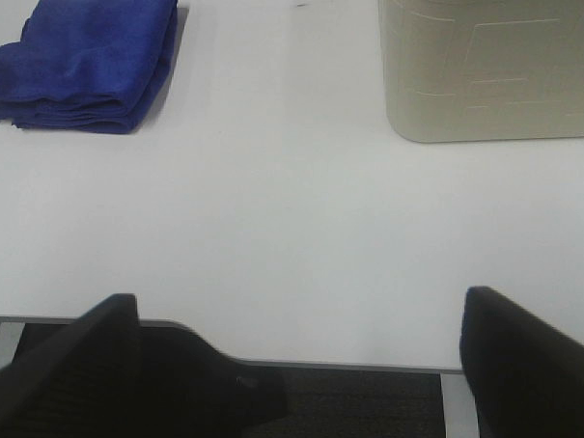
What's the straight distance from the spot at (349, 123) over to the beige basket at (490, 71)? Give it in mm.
Approximately 125 mm.
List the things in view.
A folded blue cloth, a beige container and a white tabletop are in view, with dark gripper fingers at the bottom edge.
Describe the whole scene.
A white tabletop fills most of the view, with a folded dark blue cloth at the top left and a beige container at the top right, both cut off by the photo's edge. The middle of the table is clear. Two dark, blurry gripper fingers show at the lower left and lower right.
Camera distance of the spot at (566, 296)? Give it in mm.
Approximately 312 mm.
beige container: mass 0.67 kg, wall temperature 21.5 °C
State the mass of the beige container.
0.67 kg
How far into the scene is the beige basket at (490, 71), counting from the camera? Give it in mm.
Approximately 297 mm.
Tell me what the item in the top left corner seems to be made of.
Soft woven fabric
